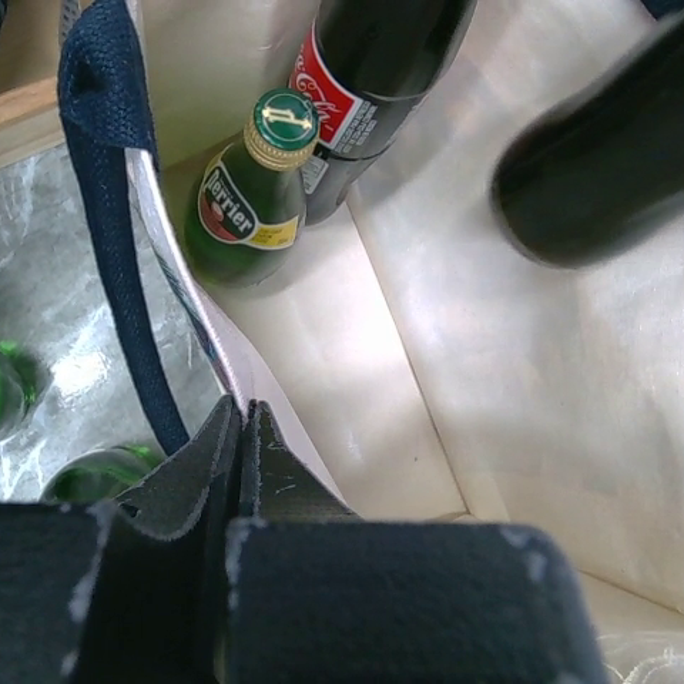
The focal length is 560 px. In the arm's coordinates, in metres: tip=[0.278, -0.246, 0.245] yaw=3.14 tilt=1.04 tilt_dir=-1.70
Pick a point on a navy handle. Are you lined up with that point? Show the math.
Navy handle: pixel (103, 93)
Where the gripper would land if lowered vertically: (193, 421)
Gap right in the picture ≈ -0.039 m
Gap up in the picture ≈ 0.072 m
Picture right, in the arm's axes = (cos(yaw), sin(yaw)) = (cos(3.14), sin(3.14)) = (-1.000, 0.002)
Picture up, in the arm's axes = (-sin(yaw), cos(yaw)) = (-0.002, -1.000)
Move = gap right · picture right + gap up · picture up = -0.039 · (-1.000, 0.002) + 0.072 · (-0.002, -1.000) = (0.039, -0.072) m
Goal = tip + move = (0.278, -0.246) + (0.039, -0.072) = (0.317, -0.318) m
Length of the move = √(0.039² + (-0.072)²) = 0.082 m
Lined up (within 0.02 m)? 0.082 ≥ 0.02, so no
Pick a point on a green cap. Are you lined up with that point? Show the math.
Green cap: pixel (282, 127)
Where the gripper would land if lowered vertically: (193, 421)
Gap right in the picture ≈ 0.018 m
Gap up in the picture ≈ 0.106 m
Picture right, in the arm's axes = (cos(yaw), sin(yaw)) = (cos(3.14), sin(3.14)) = (-1.000, 0.002)
Picture up, in the arm's axes = (-sin(yaw), cos(yaw)) = (-0.002, -1.000)
Move = gap right · picture right + gap up · picture up = 0.018 · (-1.000, 0.002) + 0.106 · (-0.002, -1.000) = (-0.018, -0.106) m
Goal = tip + move = (0.278, -0.246) + (-0.018, -0.106) = (0.260, -0.352) m
Length of the move = √((-0.018)² + (-0.106)²) = 0.108 m
Lined up (within 0.02 m)? 0.108 ≥ 0.02, so no
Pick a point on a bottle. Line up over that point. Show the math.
Bottle: pixel (372, 57)
Where the gripper would land if lowered vertically: (193, 421)
Gap right in the picture ≈ 0.053 m
Gap up in the picture ≈ 0.138 m
Picture right, in the arm's axes = (cos(yaw), sin(yaw)) = (cos(3.14), sin(3.14)) = (-1.000, 0.002)
Picture up, in the arm's axes = (-sin(yaw), cos(yaw)) = (-0.002, -1.000)
Move = gap right · picture right + gap up · picture up = 0.053 · (-1.000, 0.002) + 0.138 · (-0.002, -1.000) = (-0.053, -0.138) m
Goal = tip + move = (0.278, -0.246) + (-0.053, -0.138) = (0.225, -0.384) m
Length of the move = √((-0.053)² + (-0.138)²) = 0.148 m
Lined up already (within 0.02 m)? 0.148 ≥ 0.02, so no
